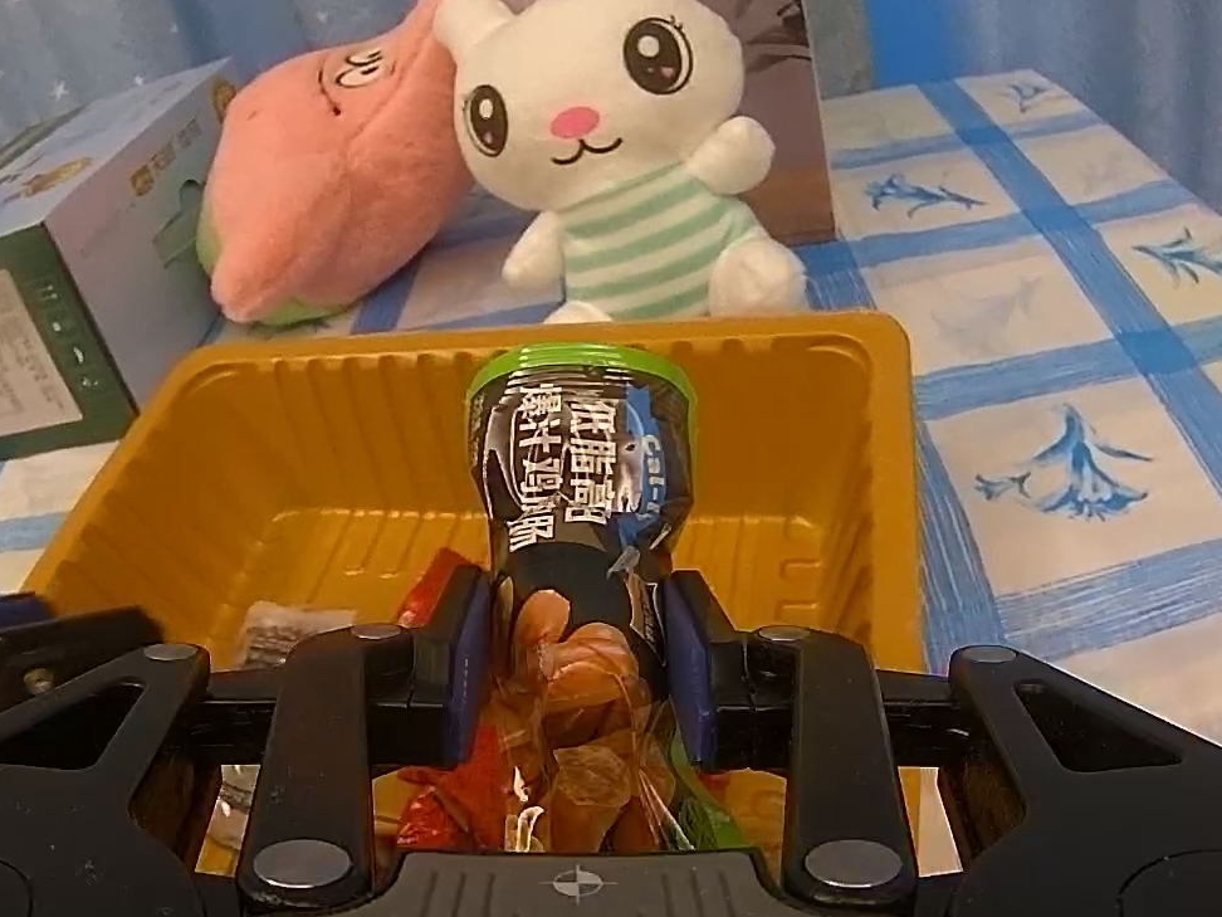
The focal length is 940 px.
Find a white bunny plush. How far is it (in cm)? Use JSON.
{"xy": [602, 96], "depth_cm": 34.2}
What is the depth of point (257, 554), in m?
0.353
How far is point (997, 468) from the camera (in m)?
0.303
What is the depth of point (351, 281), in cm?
47.3
